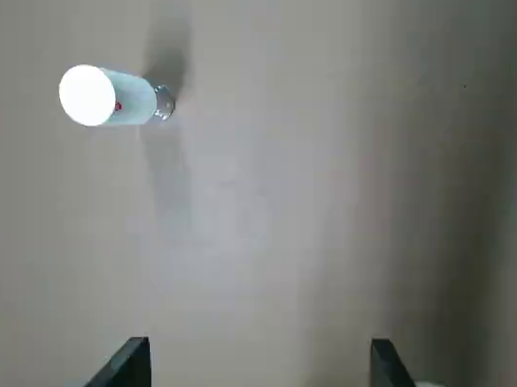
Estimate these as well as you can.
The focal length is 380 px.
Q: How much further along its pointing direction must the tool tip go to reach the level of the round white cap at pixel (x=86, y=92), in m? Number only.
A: 0.236
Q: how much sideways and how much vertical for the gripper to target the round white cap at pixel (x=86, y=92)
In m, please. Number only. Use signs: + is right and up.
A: [-0.193, +0.153]
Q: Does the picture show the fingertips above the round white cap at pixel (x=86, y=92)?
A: no
